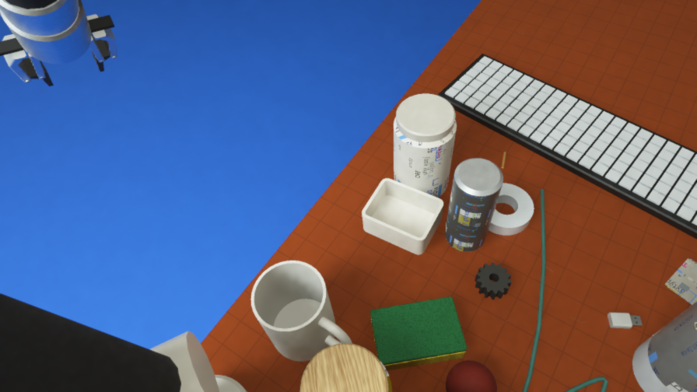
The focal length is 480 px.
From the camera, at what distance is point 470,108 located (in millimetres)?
754

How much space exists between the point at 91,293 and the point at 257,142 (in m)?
0.818

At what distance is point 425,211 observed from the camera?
0.665 metres

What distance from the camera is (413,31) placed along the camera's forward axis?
7.602ft

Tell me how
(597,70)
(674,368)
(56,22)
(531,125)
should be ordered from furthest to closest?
(597,70), (531,125), (674,368), (56,22)

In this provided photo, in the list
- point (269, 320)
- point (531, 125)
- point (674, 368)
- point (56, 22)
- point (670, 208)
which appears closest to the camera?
point (56, 22)

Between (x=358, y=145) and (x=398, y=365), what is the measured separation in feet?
4.745

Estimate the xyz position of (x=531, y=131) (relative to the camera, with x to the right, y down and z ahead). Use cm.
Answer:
(27.0, -9.5, 71.3)

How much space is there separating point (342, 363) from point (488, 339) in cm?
20.8

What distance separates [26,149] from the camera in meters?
2.066

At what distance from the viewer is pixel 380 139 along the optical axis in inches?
29.55

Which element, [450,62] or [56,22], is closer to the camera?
[56,22]

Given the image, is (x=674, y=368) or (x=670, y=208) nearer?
(x=674, y=368)

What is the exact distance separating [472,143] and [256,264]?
110.3 cm

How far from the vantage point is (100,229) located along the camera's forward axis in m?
1.795

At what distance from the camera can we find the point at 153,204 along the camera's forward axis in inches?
72.61

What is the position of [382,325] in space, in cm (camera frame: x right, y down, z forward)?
(3.8, 14.7, 54.9)

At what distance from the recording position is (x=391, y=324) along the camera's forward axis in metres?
0.548

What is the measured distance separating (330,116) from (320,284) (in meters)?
1.570

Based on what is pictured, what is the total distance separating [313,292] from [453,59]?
495 mm

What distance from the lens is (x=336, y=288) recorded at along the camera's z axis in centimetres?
61.3

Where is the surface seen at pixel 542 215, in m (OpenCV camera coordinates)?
(0.259, 0.026, 0.644)
